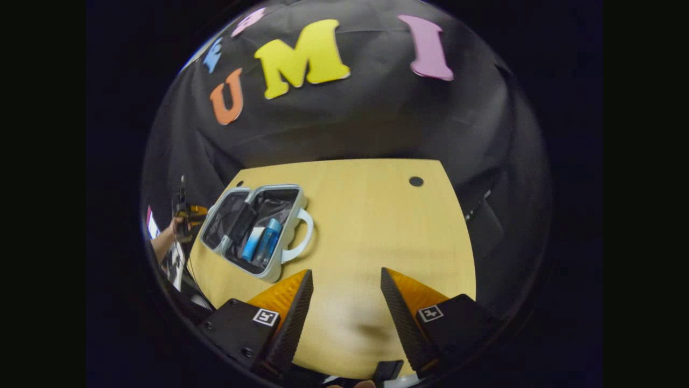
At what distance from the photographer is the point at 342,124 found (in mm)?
571

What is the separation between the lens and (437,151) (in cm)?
57.2

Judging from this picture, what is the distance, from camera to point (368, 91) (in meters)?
0.45

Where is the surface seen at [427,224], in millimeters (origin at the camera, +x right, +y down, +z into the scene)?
(209, 81, 403)

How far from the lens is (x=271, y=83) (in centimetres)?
46.3

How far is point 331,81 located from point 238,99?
0.44m

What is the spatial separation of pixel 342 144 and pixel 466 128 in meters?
0.49

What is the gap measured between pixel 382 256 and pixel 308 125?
572 millimetres

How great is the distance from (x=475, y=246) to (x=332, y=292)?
851 mm

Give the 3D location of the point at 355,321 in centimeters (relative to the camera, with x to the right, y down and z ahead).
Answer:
(1.9, 28.4, 25.9)

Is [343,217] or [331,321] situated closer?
[331,321]

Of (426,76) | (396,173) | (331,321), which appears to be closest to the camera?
(331,321)

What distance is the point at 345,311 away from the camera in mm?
279

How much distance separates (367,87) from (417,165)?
363 millimetres

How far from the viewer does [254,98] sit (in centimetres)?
52.0

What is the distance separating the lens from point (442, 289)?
0.875 ft

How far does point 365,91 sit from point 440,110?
0.26 meters

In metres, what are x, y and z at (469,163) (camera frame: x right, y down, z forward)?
(0.517, -0.160, 0.570)

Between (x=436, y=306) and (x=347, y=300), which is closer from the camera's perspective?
(x=436, y=306)

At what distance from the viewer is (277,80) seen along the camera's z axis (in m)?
0.45

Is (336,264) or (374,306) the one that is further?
(336,264)

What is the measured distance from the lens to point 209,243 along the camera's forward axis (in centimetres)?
41.3

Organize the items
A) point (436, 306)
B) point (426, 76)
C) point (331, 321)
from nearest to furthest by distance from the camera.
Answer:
point (436, 306)
point (331, 321)
point (426, 76)
